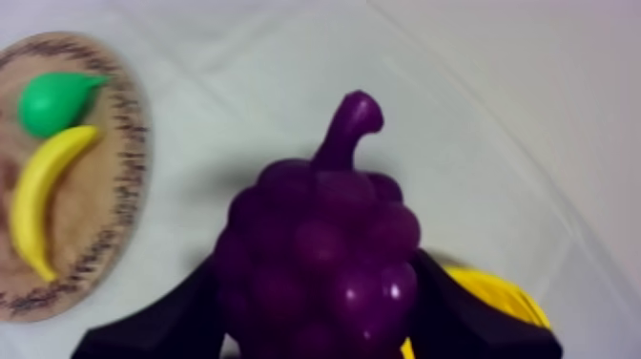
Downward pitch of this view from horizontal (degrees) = 75°
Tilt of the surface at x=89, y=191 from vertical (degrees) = 84°
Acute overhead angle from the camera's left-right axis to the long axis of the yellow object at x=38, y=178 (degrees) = 75°
